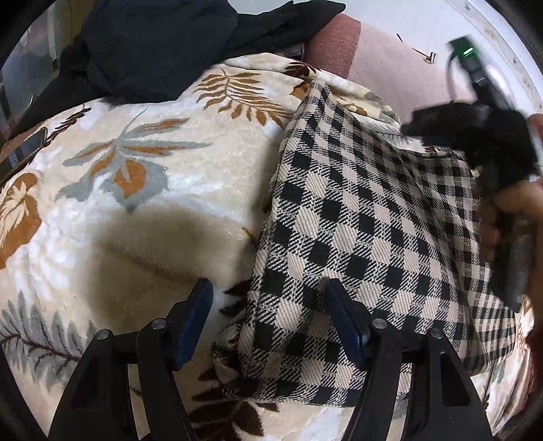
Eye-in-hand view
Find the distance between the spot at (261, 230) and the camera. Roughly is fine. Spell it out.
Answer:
Fifteen centimetres
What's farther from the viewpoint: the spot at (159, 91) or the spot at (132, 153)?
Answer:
The spot at (159, 91)
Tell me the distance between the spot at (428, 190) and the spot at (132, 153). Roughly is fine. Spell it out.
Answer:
Thirty centimetres
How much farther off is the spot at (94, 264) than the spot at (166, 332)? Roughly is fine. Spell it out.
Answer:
Three centimetres
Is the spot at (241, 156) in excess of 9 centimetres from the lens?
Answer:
Yes
